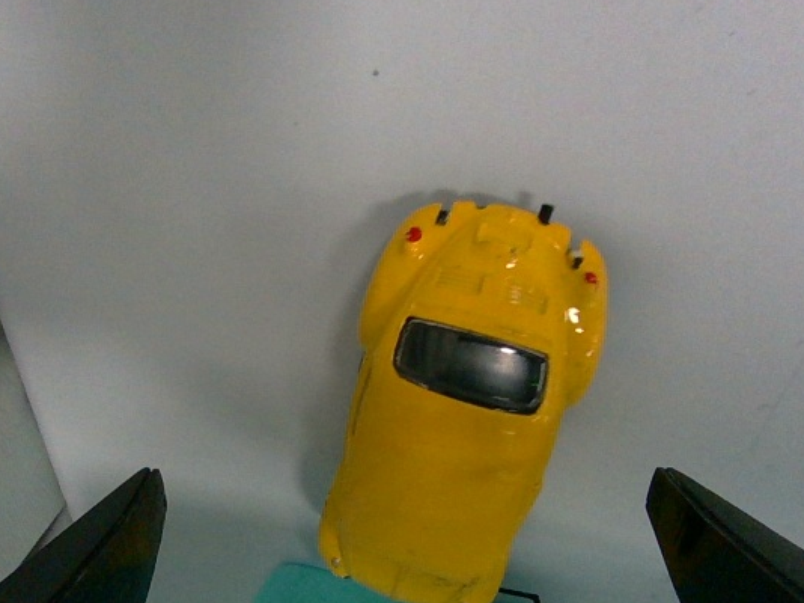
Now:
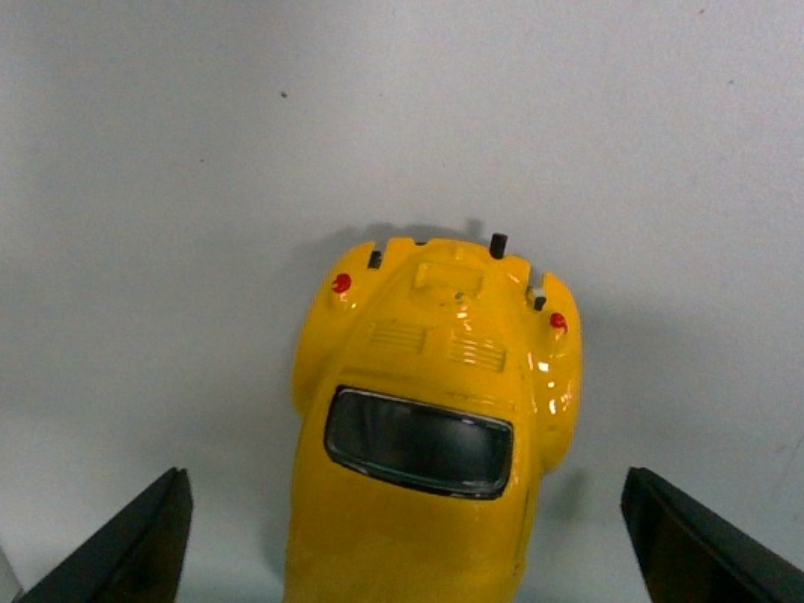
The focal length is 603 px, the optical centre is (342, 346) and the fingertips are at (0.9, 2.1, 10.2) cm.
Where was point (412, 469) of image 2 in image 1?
[466, 386]
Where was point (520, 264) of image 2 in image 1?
[563, 231]
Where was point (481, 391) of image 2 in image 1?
[525, 327]
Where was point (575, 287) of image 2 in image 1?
[605, 253]
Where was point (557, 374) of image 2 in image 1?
[586, 322]
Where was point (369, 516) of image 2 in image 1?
[426, 423]
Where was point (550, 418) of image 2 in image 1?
[577, 357]
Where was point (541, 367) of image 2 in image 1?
[572, 314]
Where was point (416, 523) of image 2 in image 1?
[464, 431]
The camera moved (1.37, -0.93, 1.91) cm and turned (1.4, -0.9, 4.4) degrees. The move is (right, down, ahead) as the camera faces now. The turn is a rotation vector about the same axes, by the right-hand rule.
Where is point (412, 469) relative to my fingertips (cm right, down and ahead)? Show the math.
Match in image 1: (466, 386)
Lens distortion: small
With the camera's turn undone = (466, 386) rotated by (-1.4, 0.9, -4.4) degrees = (479, 391)
Disparity in y = 391 - 469 = -78 px
Pixels from centre = 391 - 346 = 45 px
Depth = (focal length × move down - pixels from centre × move ahead) / disparity = (603 × (-0.93) - 45 × 1.91) / (-78) = (-560.79 - 85.95) / (-78) = -646.74 / (-78) = 8.3 cm
Right of the camera = (x - centre x) × depth / focal length = (412 - 342) × 8.3 / 603 = 1.0 cm
Down from the camera = (y - centre y) × depth / focal length = (469 - 346) × 8.3 / 603 = 1.7 cm
From the fingertips = (right, down, depth) - fingertips = (1.0, 1.7, 8.3) - (0.9, 2.1, 10.2) = (0.1, -0.4, -1.9) cm
Between the fingers? maybe
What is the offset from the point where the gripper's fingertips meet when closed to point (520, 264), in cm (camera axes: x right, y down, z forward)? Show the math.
Match in image 1: (563, 231)
Lens distortion: small
With the camera's turn undone = (563, 231) rotated by (-1.4, 0.9, -4.4) degrees = (564, 229)
Disparity in x = 564 - 520 = 44 px
Pixels from centre = 564 - 342 = 222 px
Depth = (focal length × move right - pixels from centre × move ahead) / disparity = (603 × 1.37 - 222 × 1.91) / 44 = (826.11 - 424.02) / 44 = 402.09 / 44 = 9.1 cm
Right of the camera = (x - centre x) × depth / focal length = (520 - 342) × 9.1 / 603 = 2.7 cm
Down from the camera = (y - centre y) × depth / focal length = (264 - 346) × 9.1 / 603 = -1.2 cm
From the fingertips = (right, down, depth) - fingertips = (2.7, -1.2, 9.1) - (0.9, 2.1, 10.2) = (1.8, -3.3, -1.1) cm
Between the fingers? no
